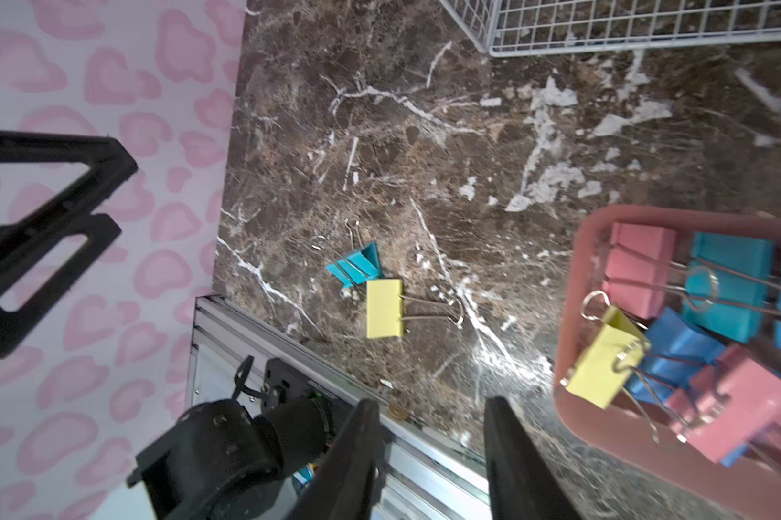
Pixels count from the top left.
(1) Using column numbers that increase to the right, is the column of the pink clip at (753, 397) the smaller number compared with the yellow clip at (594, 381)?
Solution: no
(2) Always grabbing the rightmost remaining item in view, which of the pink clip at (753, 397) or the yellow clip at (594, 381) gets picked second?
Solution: the yellow clip
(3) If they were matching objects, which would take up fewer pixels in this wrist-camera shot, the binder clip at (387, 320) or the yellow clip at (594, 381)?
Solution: the binder clip
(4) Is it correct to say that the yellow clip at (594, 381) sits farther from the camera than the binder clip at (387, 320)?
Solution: no
